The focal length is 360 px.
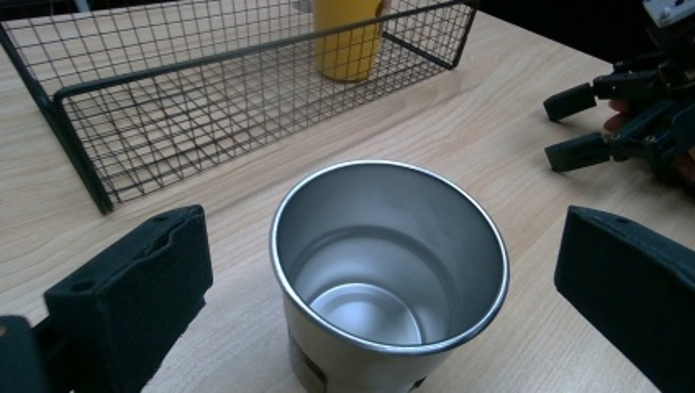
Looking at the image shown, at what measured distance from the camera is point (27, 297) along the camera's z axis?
175mm

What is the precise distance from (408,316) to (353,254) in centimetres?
4.2

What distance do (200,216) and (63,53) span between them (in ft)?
1.257

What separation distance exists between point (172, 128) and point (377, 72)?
0.698 ft

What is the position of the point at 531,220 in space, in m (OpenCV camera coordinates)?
(0.131, 0.017, 0.249)

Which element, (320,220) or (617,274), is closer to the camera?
(617,274)

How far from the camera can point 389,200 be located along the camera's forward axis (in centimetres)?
15.7

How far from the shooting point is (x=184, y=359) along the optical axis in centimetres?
16.5

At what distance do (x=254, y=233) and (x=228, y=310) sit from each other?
0.050 meters

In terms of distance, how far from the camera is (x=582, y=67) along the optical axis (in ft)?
1.504

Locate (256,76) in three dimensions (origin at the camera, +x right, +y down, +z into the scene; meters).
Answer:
(-0.087, -0.117, 0.345)

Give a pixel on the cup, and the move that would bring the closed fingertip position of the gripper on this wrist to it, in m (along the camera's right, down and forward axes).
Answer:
(389, 271), offset (0.011, 0.031, 0.066)

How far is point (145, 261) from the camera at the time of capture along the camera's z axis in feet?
0.206

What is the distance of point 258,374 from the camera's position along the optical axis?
165 millimetres

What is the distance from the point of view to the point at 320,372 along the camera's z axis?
0.127 metres

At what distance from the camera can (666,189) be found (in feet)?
0.967

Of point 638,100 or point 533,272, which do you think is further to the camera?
point 638,100

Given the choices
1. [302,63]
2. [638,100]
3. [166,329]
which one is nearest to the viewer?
[166,329]
